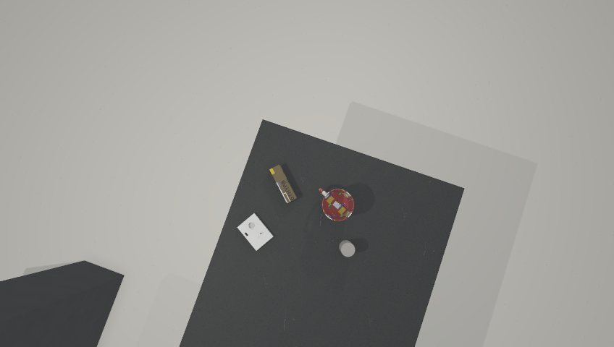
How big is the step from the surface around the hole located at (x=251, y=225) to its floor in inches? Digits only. 0.3
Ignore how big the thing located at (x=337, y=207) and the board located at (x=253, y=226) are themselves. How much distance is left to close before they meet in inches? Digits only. 7.1
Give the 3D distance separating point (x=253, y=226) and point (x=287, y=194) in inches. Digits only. 6.2
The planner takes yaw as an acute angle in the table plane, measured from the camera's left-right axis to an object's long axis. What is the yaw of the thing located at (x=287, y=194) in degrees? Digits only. 62
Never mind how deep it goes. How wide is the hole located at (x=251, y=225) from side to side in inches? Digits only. 0.8
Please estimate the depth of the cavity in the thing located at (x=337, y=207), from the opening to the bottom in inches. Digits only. 4.2
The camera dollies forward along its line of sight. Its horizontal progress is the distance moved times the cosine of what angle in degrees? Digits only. 85
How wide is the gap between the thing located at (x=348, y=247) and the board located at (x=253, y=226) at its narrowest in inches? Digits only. 8.4
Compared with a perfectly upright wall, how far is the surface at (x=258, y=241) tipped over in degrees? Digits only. 90
